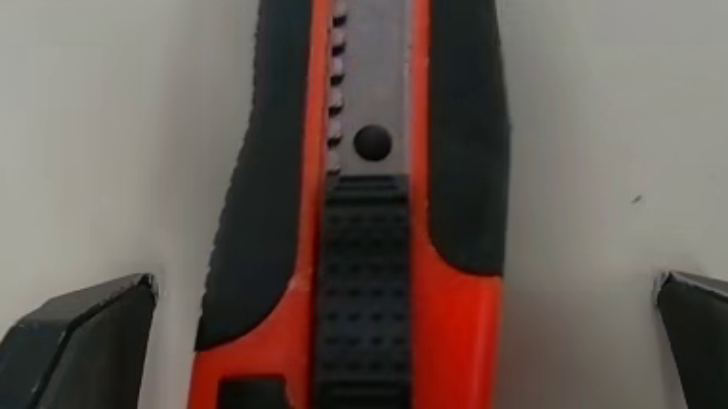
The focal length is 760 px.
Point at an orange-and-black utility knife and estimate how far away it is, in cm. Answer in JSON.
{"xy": [344, 344], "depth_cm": 9.0}
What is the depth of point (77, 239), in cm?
11.6
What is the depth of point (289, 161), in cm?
9.8
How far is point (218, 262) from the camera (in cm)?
9.7
